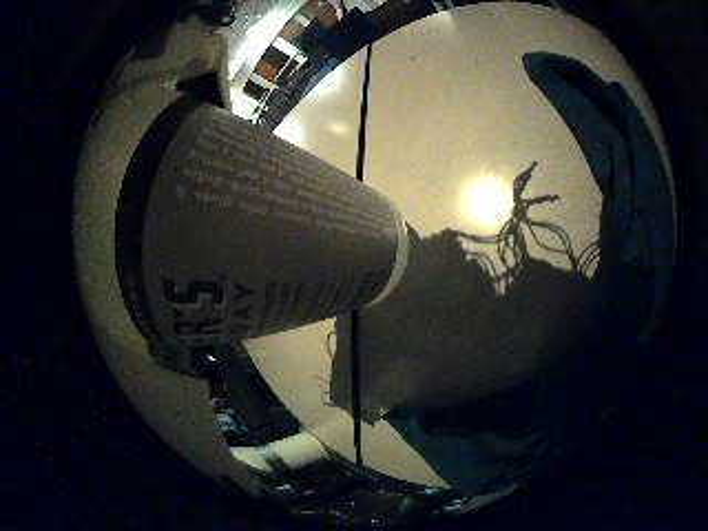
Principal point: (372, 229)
Verify: point (277, 116) has smaller depth from the camera than point (361, 348).
Nope.
Is point (496, 120) more in the foreground than point (425, 89)?
Yep.
how far away is point (483, 282) from the camera in this shot
I need it in centimetres. No need to be exact.
10 cm.
Tell me how far into the scene point (448, 330) sits, measured from the camera. I need it in centimetres. No need to be exact.
10 cm.
Is point (290, 138) out past 22 cm from the camera?
Yep.
Distance between point (448, 330) and point (425, 89) please
I need it in centimetres. No need to be exact.
24 cm.
